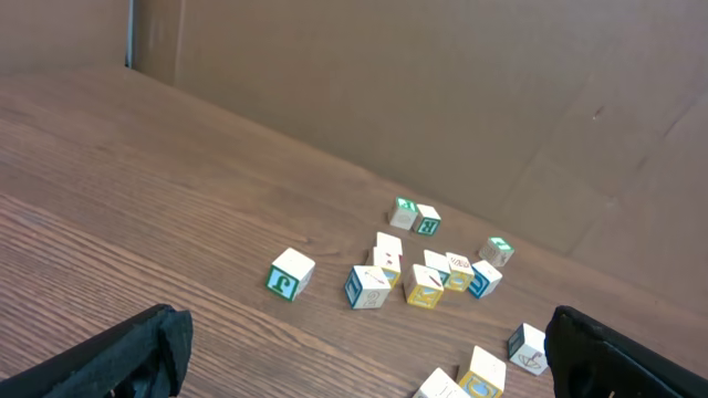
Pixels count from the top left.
[request] Grasp planning: width of the cubes at (426, 275)?
[reply] Roughly 40 millimeters
[request] From where this photo was taken, how far away is the cubes at (426, 275)?
[reply] Roughly 372 millimeters
